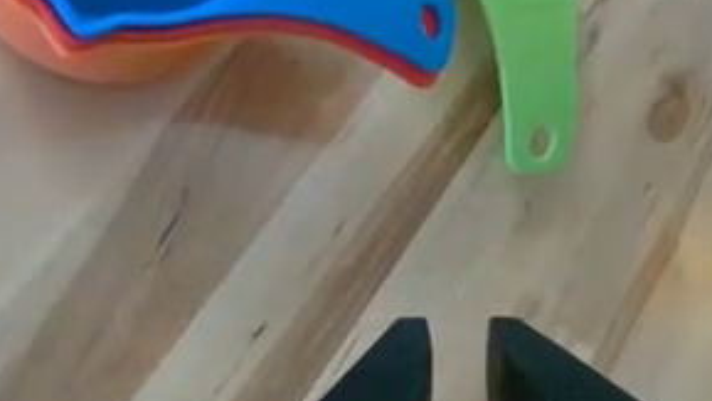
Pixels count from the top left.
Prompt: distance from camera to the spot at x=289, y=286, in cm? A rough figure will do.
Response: 26 cm

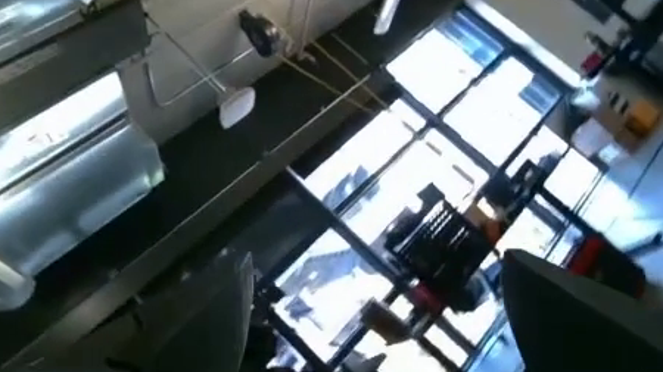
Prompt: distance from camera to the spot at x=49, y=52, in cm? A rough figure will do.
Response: 230 cm

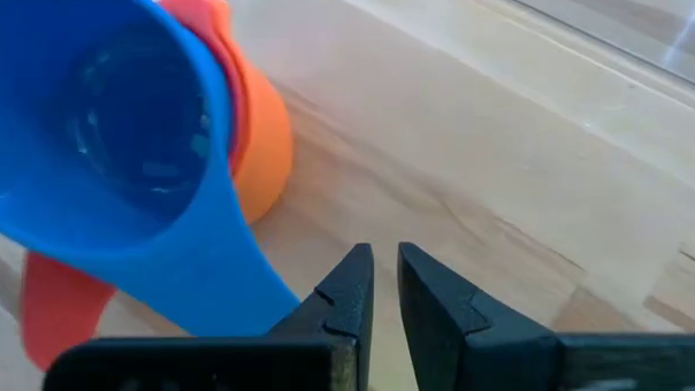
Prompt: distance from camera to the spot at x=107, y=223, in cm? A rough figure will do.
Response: 12 cm

